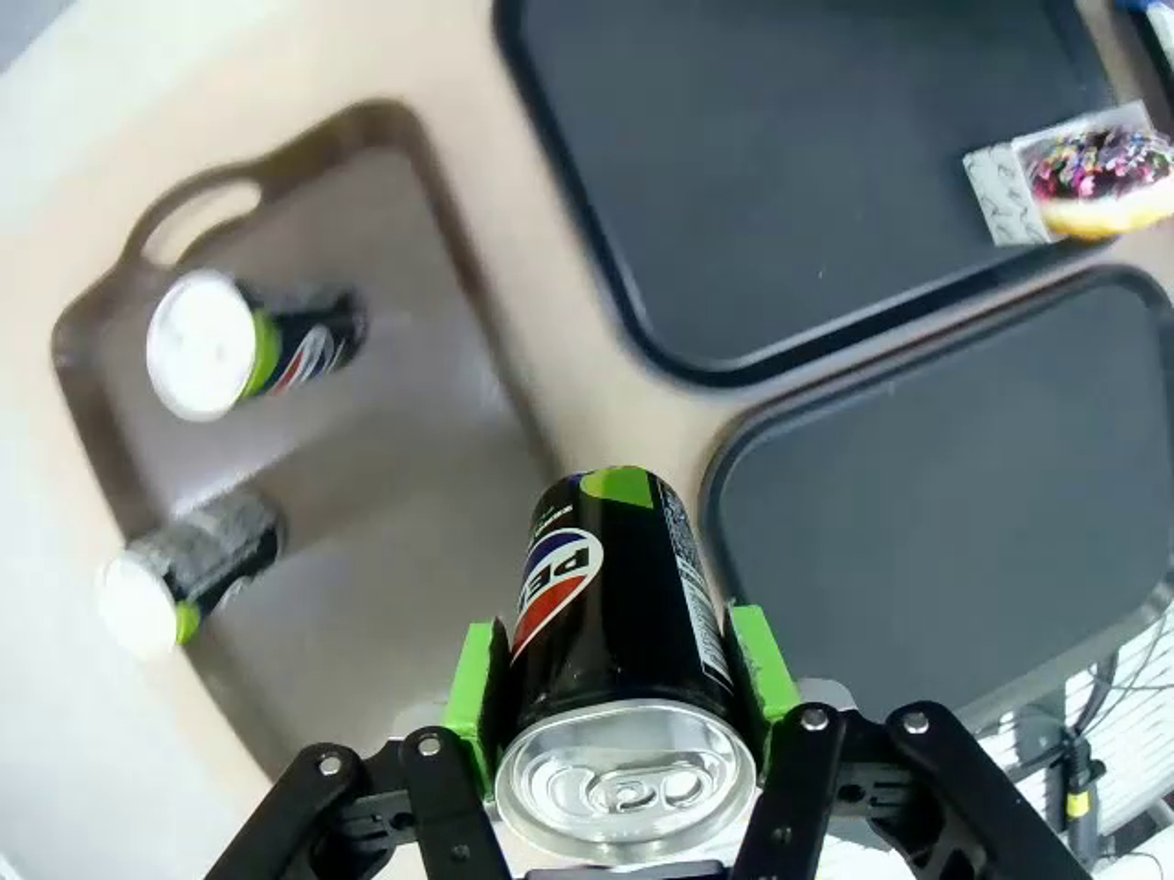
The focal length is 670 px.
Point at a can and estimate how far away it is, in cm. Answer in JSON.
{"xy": [626, 769], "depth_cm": 10.7}
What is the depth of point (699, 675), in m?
0.114
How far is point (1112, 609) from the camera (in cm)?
35.5
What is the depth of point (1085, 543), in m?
0.345
